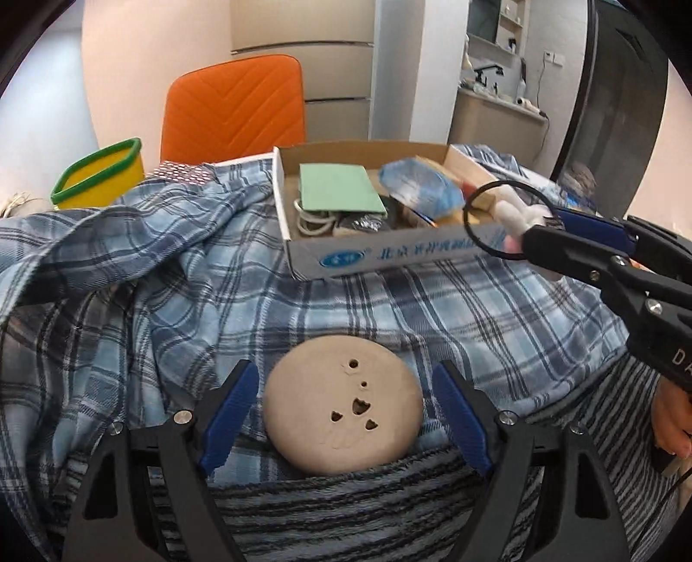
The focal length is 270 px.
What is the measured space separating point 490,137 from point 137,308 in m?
1.69

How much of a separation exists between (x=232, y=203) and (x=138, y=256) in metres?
0.12

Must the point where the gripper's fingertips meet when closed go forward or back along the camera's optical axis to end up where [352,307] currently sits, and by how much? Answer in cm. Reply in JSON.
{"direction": "forward", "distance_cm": 5.1}

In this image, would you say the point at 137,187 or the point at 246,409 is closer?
the point at 246,409

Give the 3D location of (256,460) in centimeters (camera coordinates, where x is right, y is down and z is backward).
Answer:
(-4.7, 8.8, -11.3)

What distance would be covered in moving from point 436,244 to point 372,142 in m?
0.18

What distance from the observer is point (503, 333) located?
171 mm

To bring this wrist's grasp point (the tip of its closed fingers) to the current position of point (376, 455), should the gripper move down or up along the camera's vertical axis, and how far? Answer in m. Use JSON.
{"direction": "down", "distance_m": 0.038}

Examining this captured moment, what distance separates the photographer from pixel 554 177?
138.7 cm

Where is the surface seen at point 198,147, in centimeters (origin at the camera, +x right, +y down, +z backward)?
(-34.4, -33.8, -48.4)

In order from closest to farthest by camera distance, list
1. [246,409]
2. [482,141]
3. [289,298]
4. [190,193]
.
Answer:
[246,409]
[289,298]
[190,193]
[482,141]

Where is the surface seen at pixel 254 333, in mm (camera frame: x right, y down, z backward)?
(-55, 25, -154)

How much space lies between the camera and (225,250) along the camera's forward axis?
218mm

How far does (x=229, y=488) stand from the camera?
8.3 centimetres

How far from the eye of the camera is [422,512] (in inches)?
2.82

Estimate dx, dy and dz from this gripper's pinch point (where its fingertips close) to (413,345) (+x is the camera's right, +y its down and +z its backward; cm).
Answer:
(4.1, -0.2, -2.7)

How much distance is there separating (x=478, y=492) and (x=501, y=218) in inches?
4.70

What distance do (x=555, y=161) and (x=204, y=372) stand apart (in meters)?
2.18

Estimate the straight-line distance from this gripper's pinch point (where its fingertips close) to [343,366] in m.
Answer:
0.008

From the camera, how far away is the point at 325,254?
0.582ft

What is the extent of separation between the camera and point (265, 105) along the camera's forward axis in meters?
0.44

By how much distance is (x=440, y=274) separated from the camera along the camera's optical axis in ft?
0.68

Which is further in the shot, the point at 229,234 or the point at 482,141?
the point at 482,141

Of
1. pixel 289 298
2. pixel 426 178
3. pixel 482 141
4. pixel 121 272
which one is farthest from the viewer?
pixel 482 141

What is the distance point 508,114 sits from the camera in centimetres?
106.0

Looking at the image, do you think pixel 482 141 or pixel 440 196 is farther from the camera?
pixel 482 141

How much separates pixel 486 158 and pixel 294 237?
1.320ft
